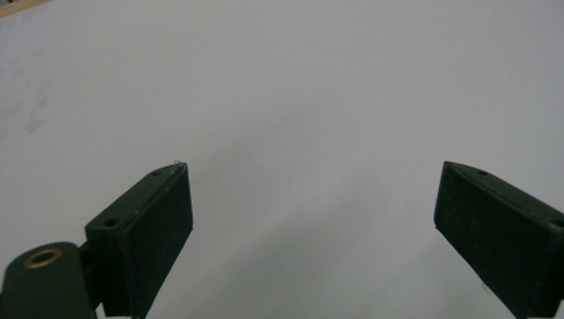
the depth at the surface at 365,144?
6.6 inches
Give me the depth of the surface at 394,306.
4.7 inches
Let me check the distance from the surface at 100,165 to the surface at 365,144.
6.3 inches
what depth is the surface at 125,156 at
7.0 inches
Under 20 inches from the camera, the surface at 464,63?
yes
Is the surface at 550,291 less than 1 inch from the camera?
no
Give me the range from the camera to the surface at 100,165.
6.9 inches
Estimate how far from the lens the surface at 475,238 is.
3.2 inches
